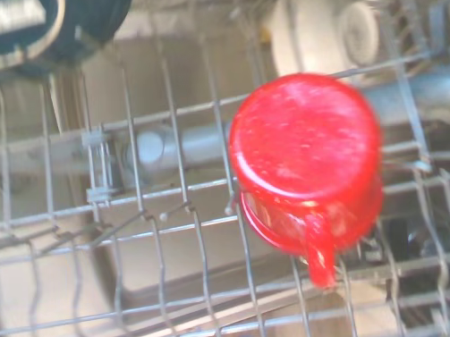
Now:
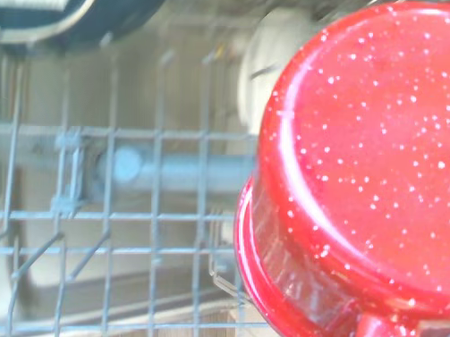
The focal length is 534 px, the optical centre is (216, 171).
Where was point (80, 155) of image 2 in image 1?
[105, 149]
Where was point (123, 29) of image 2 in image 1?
[111, 24]
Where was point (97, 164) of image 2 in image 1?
[127, 154]
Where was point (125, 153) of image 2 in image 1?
[146, 137]
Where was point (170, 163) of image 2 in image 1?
[190, 136]
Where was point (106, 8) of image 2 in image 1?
[80, 8]
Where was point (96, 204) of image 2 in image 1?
[132, 190]
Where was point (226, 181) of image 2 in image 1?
hidden
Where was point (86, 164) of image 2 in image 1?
[116, 157]
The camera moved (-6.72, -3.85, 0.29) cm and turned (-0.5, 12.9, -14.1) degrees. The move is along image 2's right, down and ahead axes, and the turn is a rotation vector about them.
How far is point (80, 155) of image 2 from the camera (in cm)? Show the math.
In image 1: (105, 149)
Lens distortion: small
With the camera's turn undone = (105, 149) rotated by (0.5, -12.9, 14.1) degrees = (-17, 99)
Disparity in x = -17 - 80 = -97 px
Pixels from centre = -17 - 216 = -233 px
Depth = (focal length * move right - pixels from centre * move ahead) / disparity = (534 * (-6.72) - (-233) * 0.29) / (-97) = (-3588.48 - (-67.57)) / (-97) = -3520.91 / (-97) = 36.3 cm
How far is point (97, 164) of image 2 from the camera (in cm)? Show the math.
In image 1: (127, 154)
Lens distortion: small
With the camera's turn undone = (127, 154) rotated by (0.5, -12.9, 14.1) degrees = (6, 110)
Disparity in x = 6 - 97 = -91 px
Pixels from centre = 6 - 216 = -210 px
Depth = (focal length * move right - pixels from centre * move ahead) / disparity = (534 * (-6.72) - (-210) * 0.29) / (-91) = (-3588.48 - (-60.9)) / (-91) = -3527.58 / (-91) = 38.8 cm
